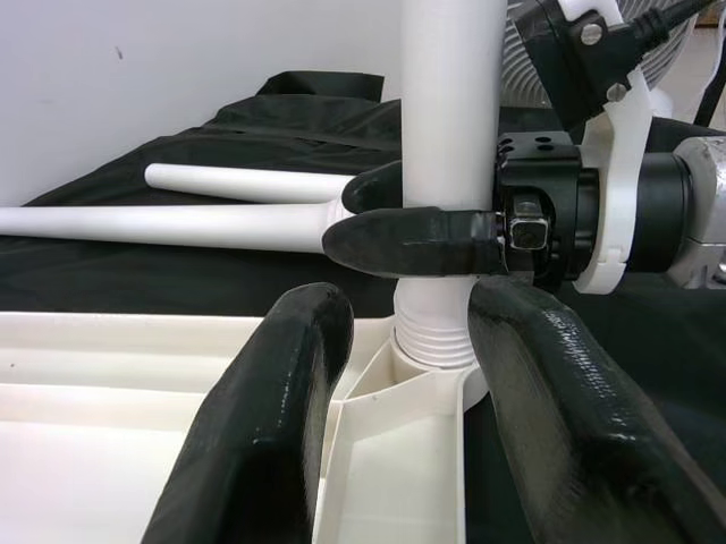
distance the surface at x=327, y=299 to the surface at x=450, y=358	13 cm.
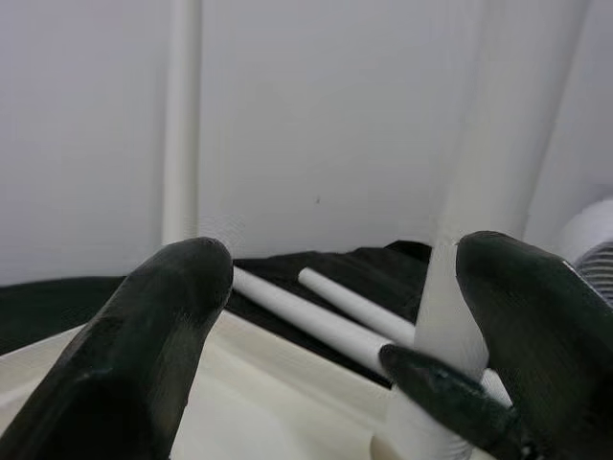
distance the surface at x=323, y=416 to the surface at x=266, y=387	6 cm.
